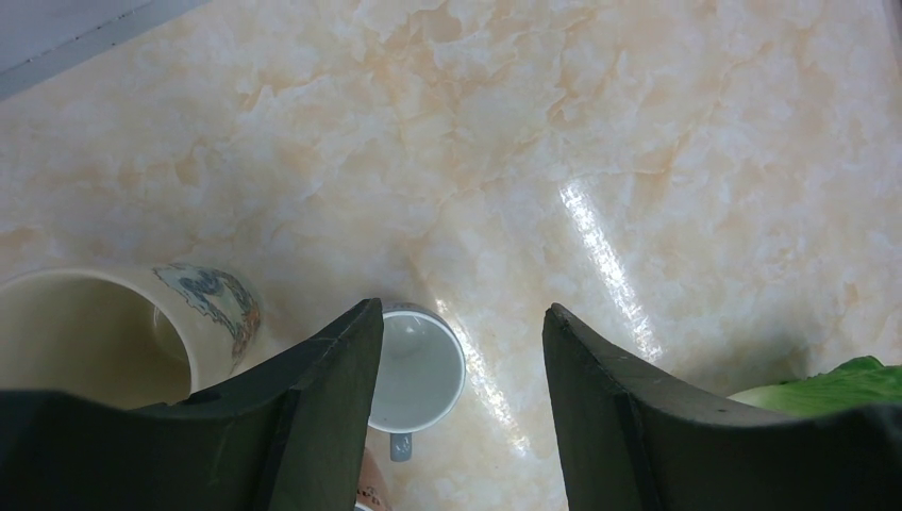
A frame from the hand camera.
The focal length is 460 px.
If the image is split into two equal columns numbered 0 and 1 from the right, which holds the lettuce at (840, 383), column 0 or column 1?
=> column 0
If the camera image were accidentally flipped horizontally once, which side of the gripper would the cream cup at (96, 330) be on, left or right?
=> right
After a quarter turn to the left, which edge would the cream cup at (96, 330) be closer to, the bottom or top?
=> bottom
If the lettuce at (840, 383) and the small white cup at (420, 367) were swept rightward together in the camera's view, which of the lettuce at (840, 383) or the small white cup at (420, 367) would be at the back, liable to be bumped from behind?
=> the small white cup
